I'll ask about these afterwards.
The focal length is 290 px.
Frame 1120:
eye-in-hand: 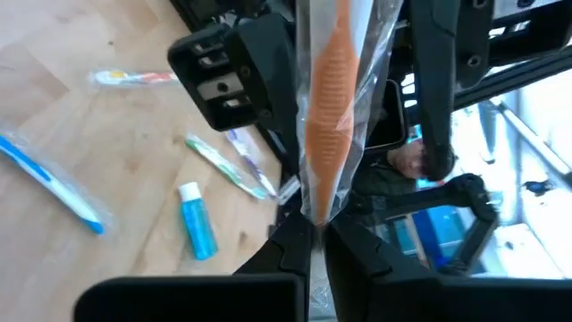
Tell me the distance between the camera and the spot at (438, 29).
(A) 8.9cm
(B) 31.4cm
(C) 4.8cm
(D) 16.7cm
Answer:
(A)
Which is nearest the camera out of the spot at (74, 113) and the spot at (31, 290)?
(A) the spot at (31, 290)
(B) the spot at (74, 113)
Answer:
(A)
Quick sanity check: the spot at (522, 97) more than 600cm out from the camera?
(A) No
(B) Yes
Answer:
(A)
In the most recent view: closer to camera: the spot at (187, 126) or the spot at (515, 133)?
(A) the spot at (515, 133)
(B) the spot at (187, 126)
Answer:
(B)
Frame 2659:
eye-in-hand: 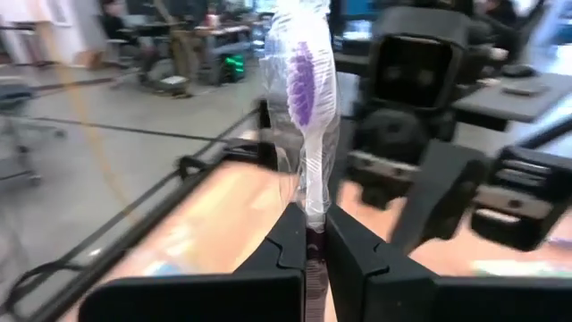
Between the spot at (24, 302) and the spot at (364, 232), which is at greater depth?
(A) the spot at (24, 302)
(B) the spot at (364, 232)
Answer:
(A)
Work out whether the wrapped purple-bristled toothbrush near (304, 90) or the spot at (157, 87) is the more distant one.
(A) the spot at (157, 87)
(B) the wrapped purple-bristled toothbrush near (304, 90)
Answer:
(A)
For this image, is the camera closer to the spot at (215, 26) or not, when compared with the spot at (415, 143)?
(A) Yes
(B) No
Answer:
(B)
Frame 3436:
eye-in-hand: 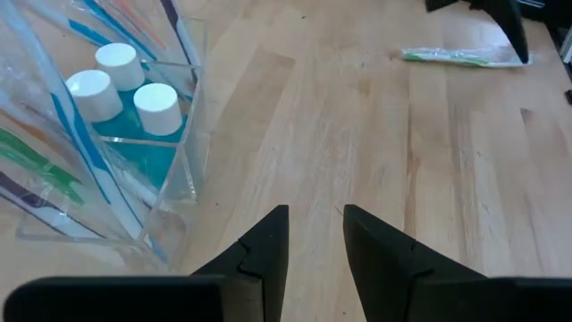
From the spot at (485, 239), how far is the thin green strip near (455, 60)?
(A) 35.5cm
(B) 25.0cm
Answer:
(B)
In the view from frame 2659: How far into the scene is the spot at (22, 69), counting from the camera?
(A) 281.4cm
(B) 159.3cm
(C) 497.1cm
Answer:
(C)
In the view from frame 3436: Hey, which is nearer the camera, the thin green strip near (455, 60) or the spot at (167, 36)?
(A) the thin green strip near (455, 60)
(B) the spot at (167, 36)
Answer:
(B)
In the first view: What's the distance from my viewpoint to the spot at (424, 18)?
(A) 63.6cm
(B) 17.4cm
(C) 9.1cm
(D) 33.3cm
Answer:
(C)
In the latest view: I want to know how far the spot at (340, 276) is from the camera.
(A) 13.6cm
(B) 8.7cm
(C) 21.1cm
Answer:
(C)
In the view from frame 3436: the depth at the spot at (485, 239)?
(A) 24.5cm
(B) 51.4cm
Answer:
(A)
